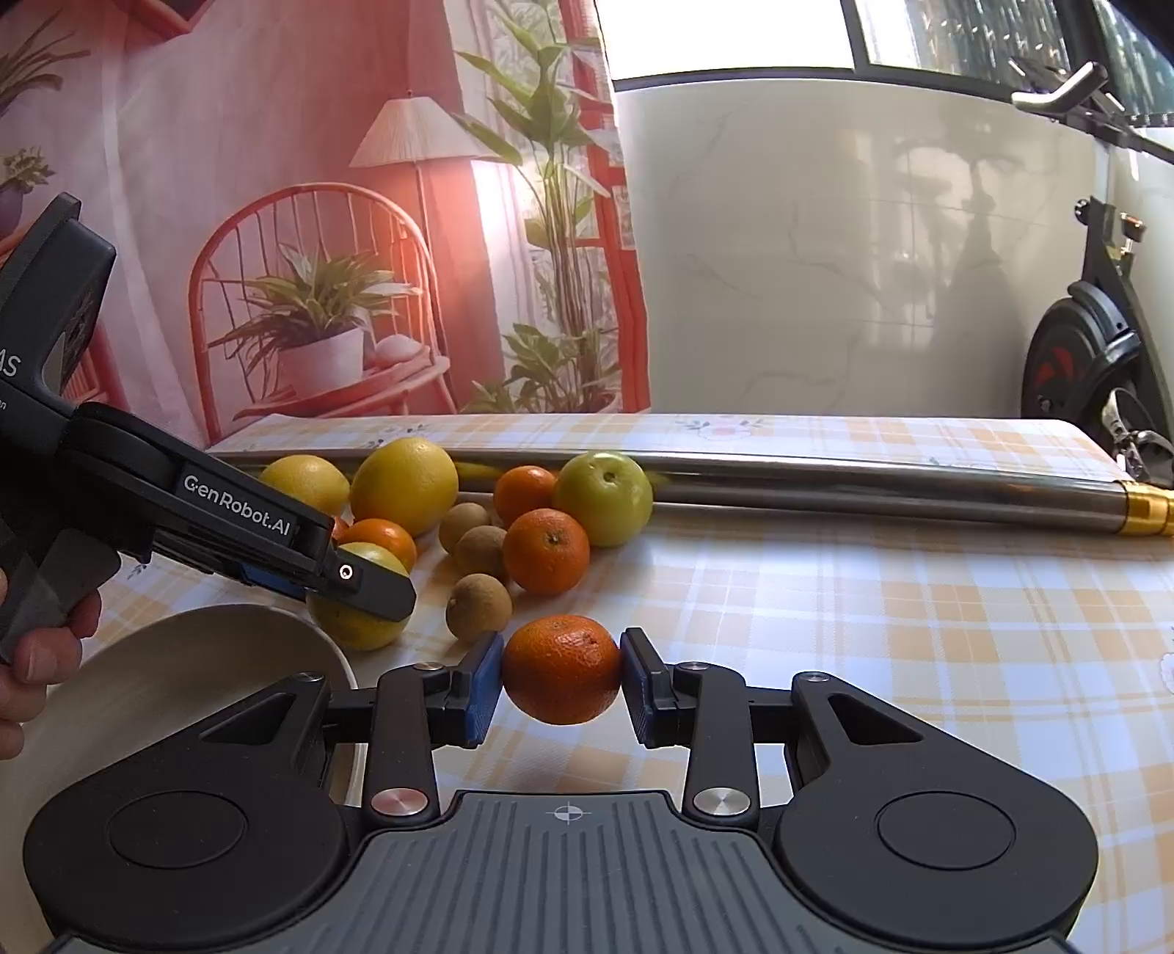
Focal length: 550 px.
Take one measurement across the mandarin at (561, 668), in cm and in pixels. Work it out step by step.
True size ≈ 2.8 cm
Edge pixels: (561, 614), (561, 725)
Apparent size = 725 - 614 = 111 px
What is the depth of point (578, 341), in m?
1.074
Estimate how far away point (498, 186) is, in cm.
85.3
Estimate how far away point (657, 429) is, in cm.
39.8
